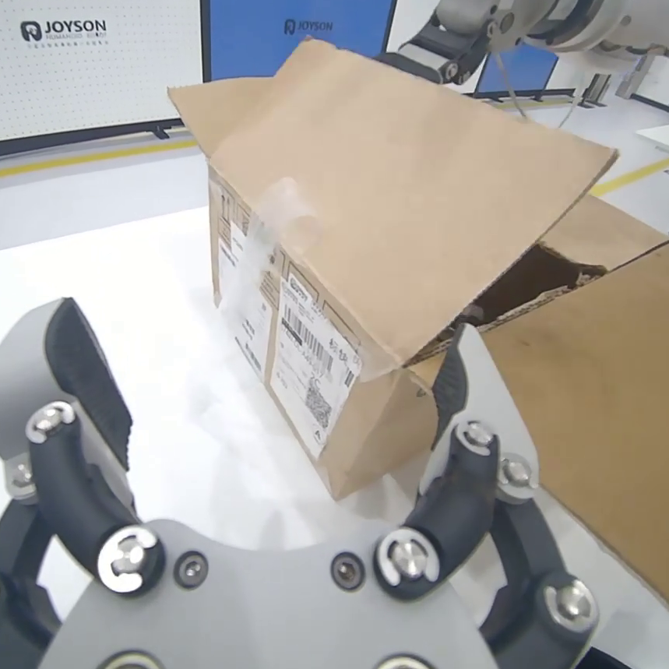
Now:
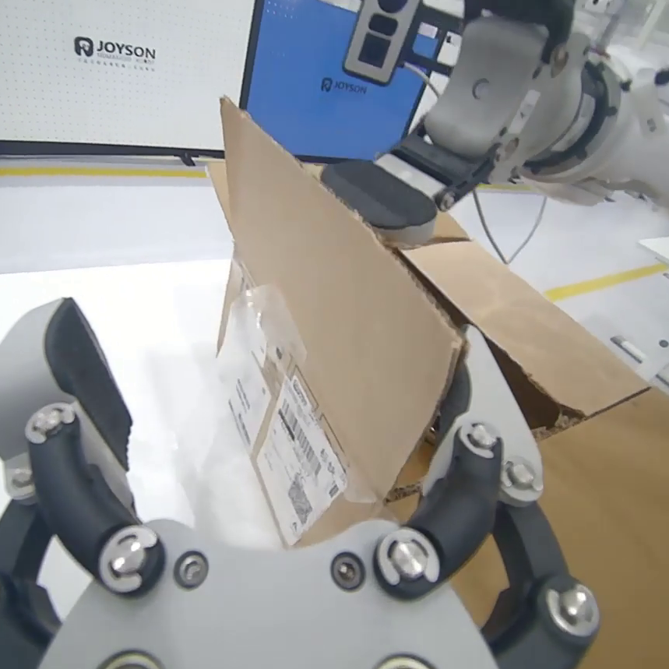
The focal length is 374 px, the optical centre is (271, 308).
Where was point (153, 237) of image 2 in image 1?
[140, 217]
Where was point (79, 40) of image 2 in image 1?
[25, 26]
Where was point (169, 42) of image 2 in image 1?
[118, 9]
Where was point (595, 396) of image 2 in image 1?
[615, 254]
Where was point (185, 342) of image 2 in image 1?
[181, 289]
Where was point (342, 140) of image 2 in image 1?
hidden
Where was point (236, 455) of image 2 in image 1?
[249, 387]
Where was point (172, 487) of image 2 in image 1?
[189, 425]
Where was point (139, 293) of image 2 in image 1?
[127, 251]
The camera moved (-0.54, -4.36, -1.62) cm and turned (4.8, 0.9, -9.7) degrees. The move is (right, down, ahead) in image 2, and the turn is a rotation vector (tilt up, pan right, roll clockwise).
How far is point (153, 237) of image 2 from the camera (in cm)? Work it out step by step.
Same point in image 1: (140, 217)
Lens distortion: small
Corrected for the turn = (140, 217) rotated by (-4.8, -0.9, 9.7) degrees = (150, 228)
Parallax in y = 228 − 237 = -9 px, too small to triangulate
Depth ≈ 176.4 cm
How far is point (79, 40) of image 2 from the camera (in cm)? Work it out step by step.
Same point in image 1: (25, 26)
Lens distortion: too large to triangulate
Depth ≈ 177.8 cm
